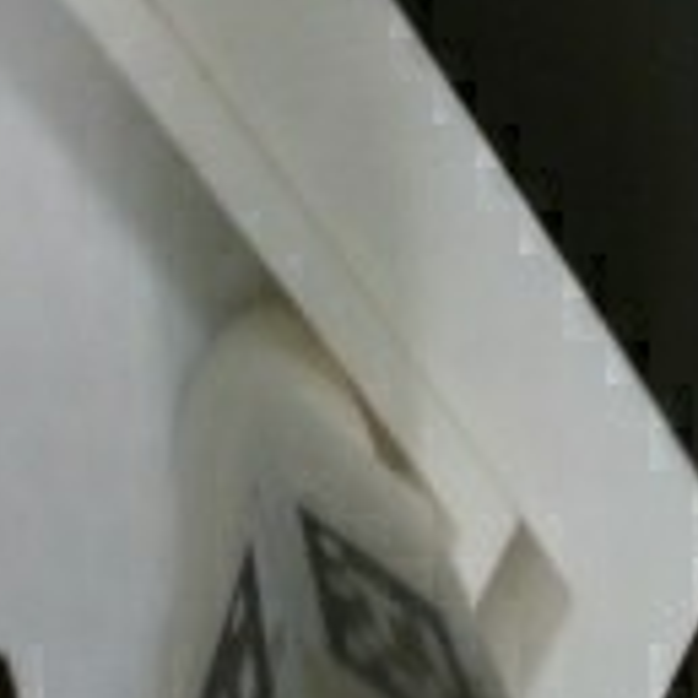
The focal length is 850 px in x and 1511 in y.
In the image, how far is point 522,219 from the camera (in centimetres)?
12.7

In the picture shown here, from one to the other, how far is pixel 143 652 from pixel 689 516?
9.4 centimetres

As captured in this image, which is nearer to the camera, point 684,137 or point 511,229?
point 511,229

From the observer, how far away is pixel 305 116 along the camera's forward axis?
0.393 feet

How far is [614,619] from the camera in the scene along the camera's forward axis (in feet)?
0.467

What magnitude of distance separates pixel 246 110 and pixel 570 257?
0.232 feet

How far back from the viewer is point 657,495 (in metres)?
0.140

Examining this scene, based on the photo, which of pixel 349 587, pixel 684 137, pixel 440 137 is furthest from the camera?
pixel 684 137

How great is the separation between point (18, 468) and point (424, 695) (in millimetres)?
83

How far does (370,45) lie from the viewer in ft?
0.393

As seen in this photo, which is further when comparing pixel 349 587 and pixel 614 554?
pixel 614 554

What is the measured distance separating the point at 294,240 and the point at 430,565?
0.105 ft

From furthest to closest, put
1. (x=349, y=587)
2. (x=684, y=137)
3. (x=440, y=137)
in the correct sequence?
(x=684, y=137) → (x=440, y=137) → (x=349, y=587)

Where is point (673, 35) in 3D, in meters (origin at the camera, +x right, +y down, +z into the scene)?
(0.059, -0.032, 0.156)

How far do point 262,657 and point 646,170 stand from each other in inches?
4.15

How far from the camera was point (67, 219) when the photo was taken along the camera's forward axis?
139 mm

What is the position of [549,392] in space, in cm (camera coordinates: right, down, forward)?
(3.1, 0.4, 13.3)

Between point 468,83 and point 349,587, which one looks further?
point 468,83

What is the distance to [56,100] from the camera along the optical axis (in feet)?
0.443

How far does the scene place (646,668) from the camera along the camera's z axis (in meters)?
0.145

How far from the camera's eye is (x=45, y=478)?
5.73 inches

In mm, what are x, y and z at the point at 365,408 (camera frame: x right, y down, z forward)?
(3, 5, 137)

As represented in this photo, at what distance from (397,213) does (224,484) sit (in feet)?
0.122
